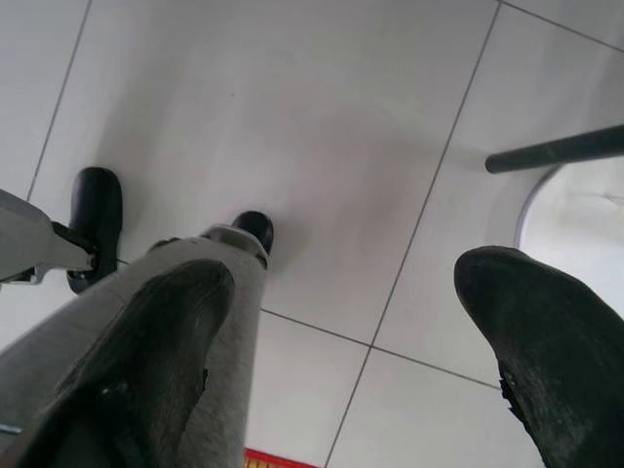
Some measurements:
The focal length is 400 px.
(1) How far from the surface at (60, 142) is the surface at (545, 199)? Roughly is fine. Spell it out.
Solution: twenty-nine inches
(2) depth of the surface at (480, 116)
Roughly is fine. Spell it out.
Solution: twenty-three inches
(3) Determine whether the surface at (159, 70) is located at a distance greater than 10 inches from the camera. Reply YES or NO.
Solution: YES
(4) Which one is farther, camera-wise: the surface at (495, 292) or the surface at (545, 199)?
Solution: the surface at (545, 199)
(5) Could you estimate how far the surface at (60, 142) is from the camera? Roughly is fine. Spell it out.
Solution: twenty-three inches
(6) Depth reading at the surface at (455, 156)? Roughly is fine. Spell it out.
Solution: twenty-three inches
